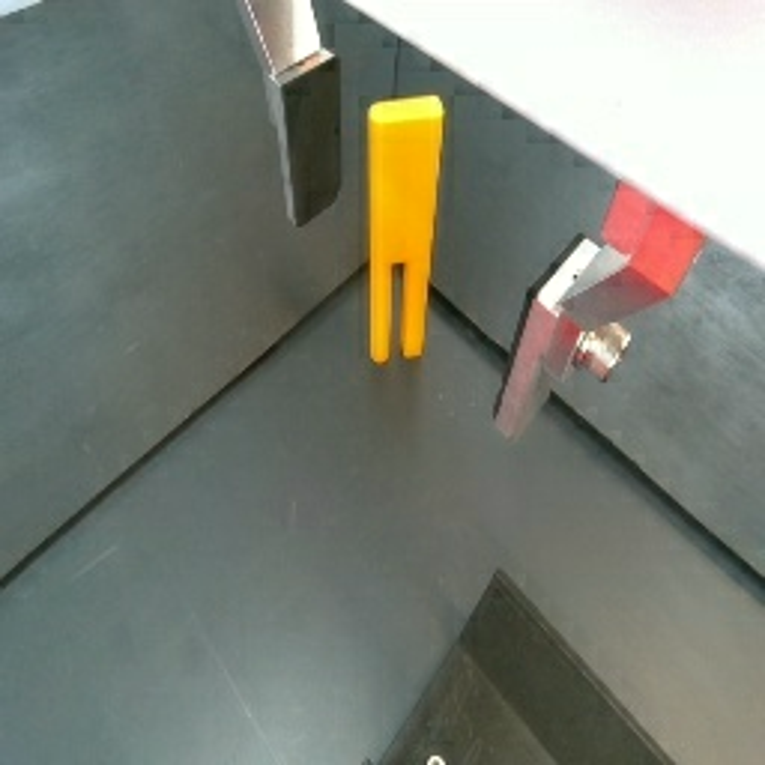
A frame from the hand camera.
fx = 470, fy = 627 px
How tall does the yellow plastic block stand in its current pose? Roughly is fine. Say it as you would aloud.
One hundred fifty millimetres

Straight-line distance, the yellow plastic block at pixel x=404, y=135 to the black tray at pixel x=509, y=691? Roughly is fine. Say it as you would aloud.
Two hundred twenty-nine millimetres

